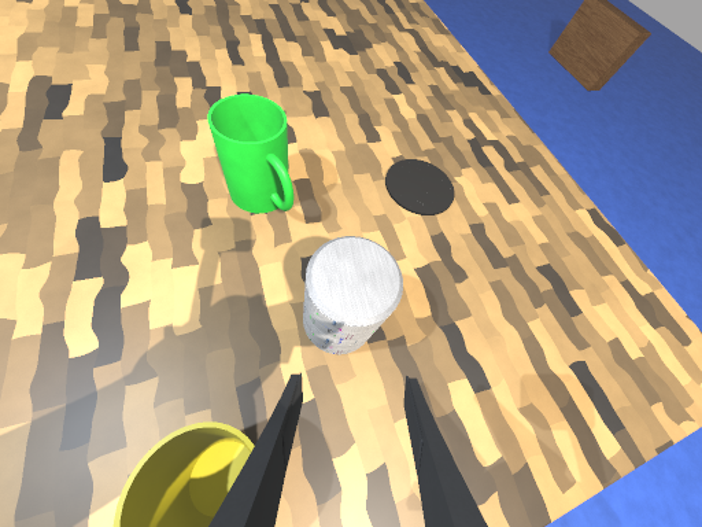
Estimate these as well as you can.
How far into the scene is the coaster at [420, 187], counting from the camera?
around 41.6 cm
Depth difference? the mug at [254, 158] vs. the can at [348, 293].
around 7.5 cm
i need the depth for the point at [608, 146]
around 187.4 cm
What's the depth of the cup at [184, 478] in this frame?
around 21.8 cm
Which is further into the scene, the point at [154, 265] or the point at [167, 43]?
the point at [167, 43]
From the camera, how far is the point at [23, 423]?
around 22.8 cm
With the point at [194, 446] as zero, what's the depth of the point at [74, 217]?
around 10.3 cm
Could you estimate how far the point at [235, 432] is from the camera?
around 18.2 cm
